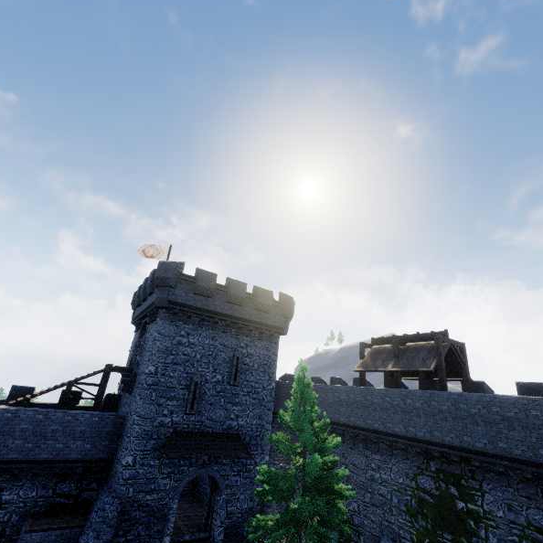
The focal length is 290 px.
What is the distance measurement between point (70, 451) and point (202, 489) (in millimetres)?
11649

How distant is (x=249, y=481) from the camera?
19981 mm

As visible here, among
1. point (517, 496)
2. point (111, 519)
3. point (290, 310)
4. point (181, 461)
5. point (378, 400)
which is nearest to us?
point (517, 496)

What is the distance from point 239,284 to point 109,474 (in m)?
14.8

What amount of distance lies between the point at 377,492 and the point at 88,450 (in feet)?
59.6

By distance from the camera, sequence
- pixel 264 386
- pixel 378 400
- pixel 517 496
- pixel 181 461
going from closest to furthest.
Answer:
pixel 517 496, pixel 181 461, pixel 378 400, pixel 264 386

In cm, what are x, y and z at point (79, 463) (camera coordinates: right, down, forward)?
(-1183, 1188, 1788)

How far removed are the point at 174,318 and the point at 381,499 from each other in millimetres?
17221

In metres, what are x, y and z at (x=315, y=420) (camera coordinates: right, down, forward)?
(2.30, 7.83, 15.28)

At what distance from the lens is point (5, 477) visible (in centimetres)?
1629

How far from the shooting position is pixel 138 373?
20193 millimetres

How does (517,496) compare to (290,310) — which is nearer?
(517,496)

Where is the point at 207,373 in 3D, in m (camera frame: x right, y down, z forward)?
(-4.46, 7.26, 20.45)

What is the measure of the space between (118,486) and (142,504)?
5.57ft

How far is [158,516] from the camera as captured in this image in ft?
54.6

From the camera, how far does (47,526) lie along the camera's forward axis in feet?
50.6

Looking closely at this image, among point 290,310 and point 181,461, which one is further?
point 290,310

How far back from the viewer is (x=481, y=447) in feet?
46.5

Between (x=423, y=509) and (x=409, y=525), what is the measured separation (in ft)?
4.48

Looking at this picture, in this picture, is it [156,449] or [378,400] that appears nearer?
[156,449]

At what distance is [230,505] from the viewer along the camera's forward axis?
18941 mm

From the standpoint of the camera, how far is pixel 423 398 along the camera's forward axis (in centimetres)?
1707

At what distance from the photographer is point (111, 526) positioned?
49.7 ft
